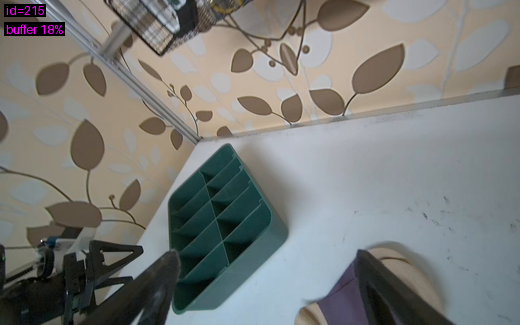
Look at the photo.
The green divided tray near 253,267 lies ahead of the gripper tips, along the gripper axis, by 16.2 centimeters.
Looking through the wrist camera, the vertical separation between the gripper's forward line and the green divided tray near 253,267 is 24.4 centimeters down.
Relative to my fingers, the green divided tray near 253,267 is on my left.
